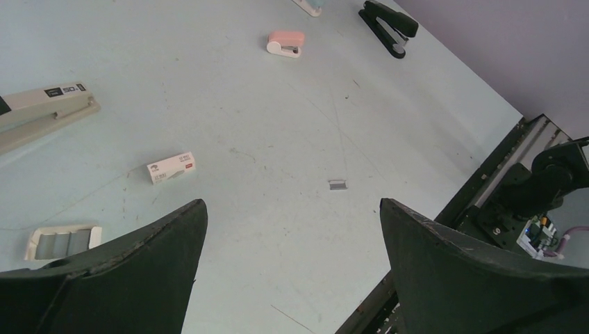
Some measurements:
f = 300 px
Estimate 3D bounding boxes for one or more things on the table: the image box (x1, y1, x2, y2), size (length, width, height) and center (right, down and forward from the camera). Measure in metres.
- small white box: [147, 152, 196, 184]; [0.053, 0.020, 0.030]; [-0.153, 0.004, 0.376] m

